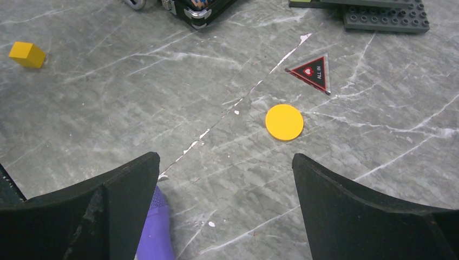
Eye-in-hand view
In this image, the depth of the triangle at pixel (311,71) is roughly 33.5 centimetres.
In the real scene, the yellow disc at pixel (284,122) and the small yellow block at pixel (27,55) are separated by 35.5 centimetres, point to point.
The real-world width of the yellow disc at pixel (284,122) is close to 4.9 centimetres.
